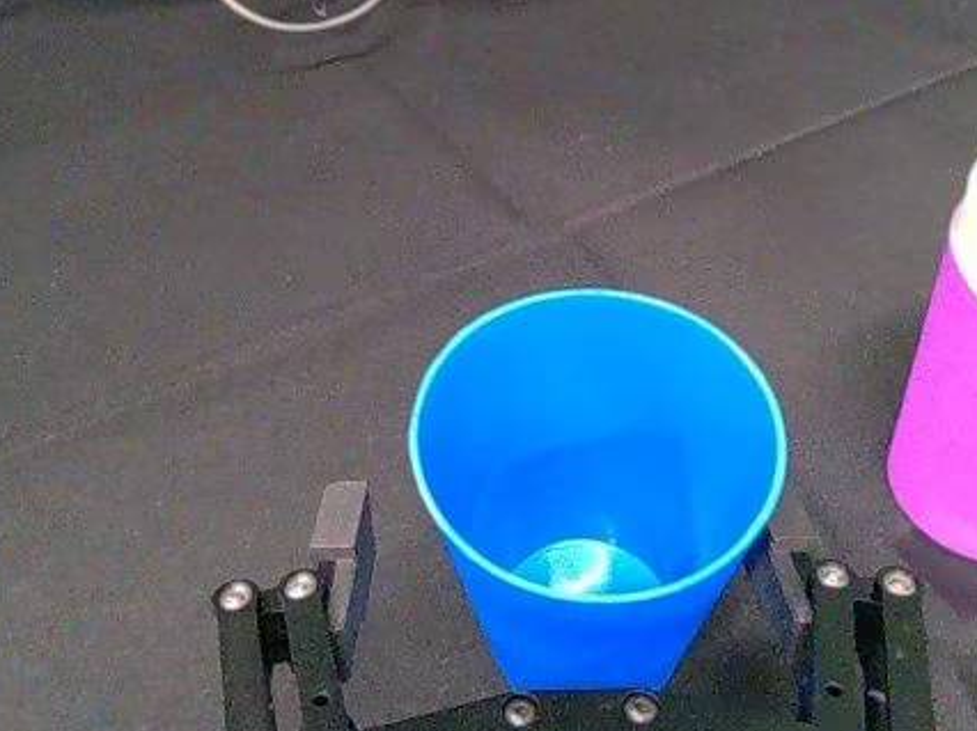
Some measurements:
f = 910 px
- 10 cm of clearance, enough for the blue cup? Format: JSON
- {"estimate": true}
- What's the distance from my viewpoint to the blue cup, in cm? Format: JSON
- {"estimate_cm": 20.4}
